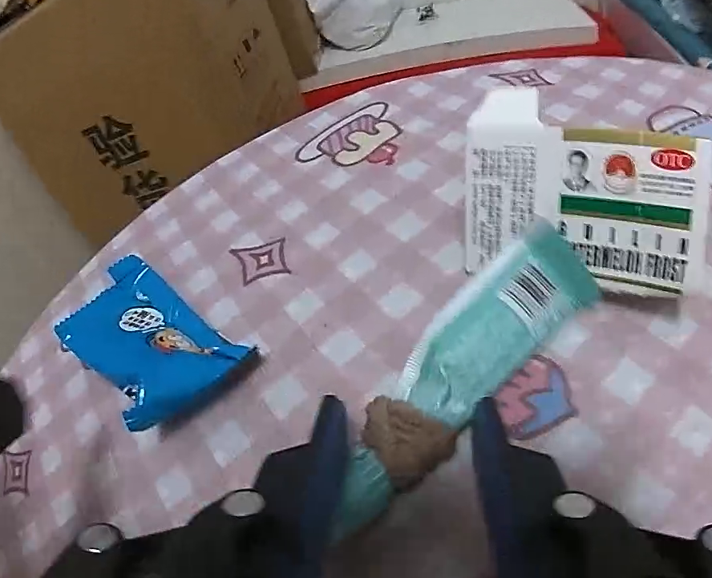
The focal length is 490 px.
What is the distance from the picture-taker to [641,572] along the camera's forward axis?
2.20 inches

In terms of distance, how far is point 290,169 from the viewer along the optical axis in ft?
0.747

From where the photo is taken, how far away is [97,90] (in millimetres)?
650

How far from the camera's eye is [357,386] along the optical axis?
0.145 meters

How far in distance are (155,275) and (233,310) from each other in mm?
49

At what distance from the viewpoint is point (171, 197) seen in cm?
24.6

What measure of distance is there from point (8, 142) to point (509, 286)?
0.957 m

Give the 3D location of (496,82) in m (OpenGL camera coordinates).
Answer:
(0.069, 0.105, -0.229)

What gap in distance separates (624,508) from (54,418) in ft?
0.673

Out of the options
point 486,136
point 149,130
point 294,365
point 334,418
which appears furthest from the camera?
point 149,130

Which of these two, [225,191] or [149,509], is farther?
[225,191]

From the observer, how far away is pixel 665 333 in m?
0.123

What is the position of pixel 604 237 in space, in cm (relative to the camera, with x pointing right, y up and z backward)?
(6.7, 1.4, -12.3)

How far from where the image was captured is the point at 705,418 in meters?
0.104

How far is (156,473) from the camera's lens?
145 mm

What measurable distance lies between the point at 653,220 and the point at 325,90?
1.019 meters

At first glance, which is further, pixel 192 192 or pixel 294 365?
pixel 192 192

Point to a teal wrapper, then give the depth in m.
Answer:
(487, 325), 0.129 m
